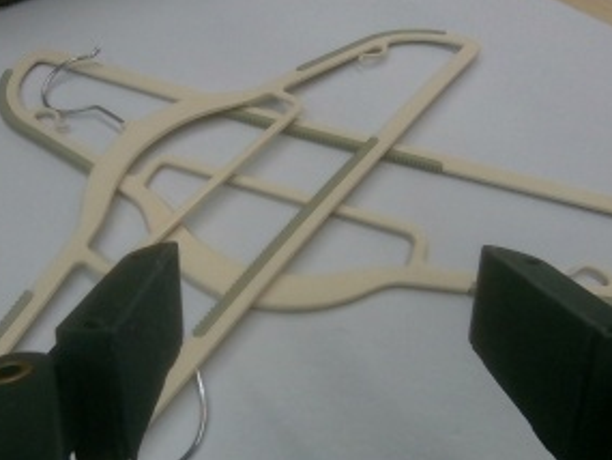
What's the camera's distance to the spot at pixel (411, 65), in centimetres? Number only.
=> 32.6
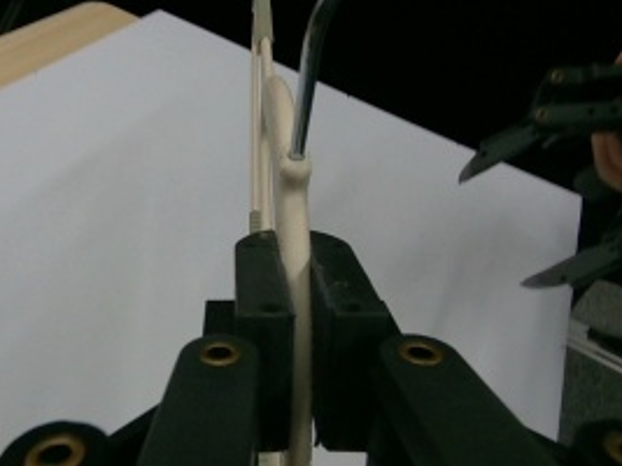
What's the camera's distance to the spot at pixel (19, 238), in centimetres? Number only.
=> 31.5
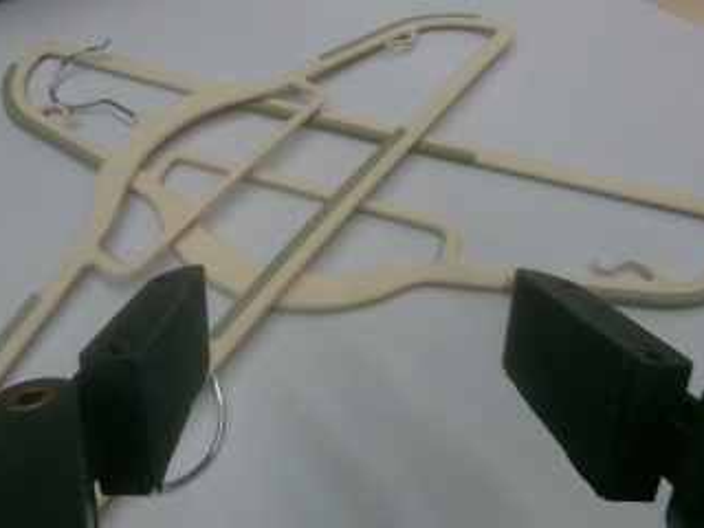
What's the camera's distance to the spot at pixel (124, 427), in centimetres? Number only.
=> 6.6
